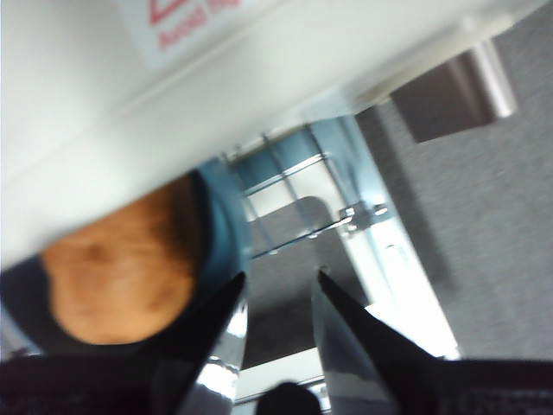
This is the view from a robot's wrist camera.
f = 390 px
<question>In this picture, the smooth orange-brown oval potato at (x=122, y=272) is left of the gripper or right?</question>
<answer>Left.</answer>
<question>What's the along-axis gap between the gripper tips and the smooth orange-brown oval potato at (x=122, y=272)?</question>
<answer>0.4 inches.</answer>
